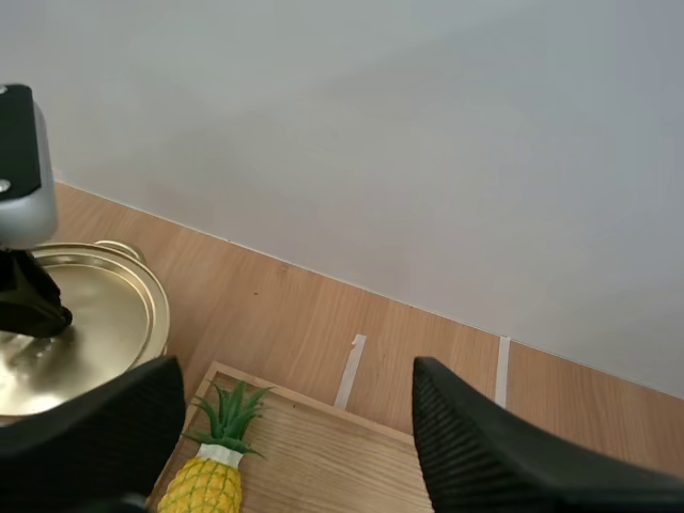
measured depth of pixel (658, 72): 0.235 m
3D dist the pineapple seen at (214, 476) to pixel (658, 72): 0.395 m
farthest of pixel (531, 374) and the pineapple seen at (214, 476): pixel (531, 374)
camera range to pixel (242, 61): 0.310 m
viewer distance to pixel (228, 175): 0.414 m
pixel (388, 189) depth: 0.365 m
